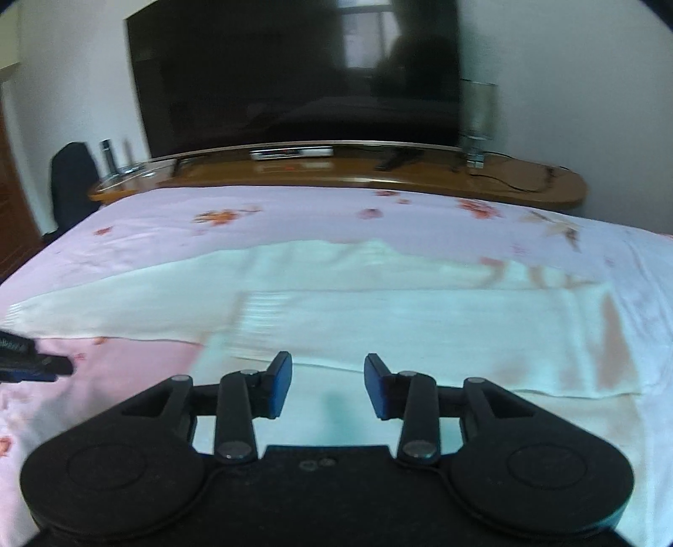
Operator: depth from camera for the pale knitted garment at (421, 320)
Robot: 25.3cm
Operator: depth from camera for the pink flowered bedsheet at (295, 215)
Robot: 43.4cm
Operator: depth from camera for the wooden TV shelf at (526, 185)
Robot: 72.2cm
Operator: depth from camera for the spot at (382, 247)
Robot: 34.5cm
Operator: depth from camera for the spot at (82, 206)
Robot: 147.8cm
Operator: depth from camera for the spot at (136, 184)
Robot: 108.1cm
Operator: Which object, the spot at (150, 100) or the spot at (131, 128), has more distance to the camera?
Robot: The spot at (131, 128)
